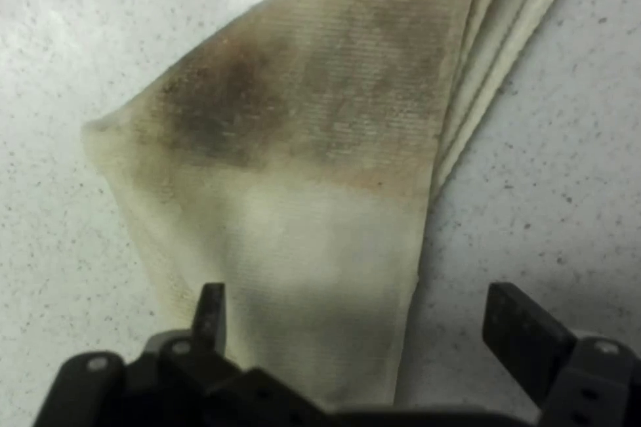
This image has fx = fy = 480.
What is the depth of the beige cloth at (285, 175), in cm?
18.2
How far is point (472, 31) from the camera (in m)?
0.163
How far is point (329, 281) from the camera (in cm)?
18.6
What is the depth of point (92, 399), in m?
0.096
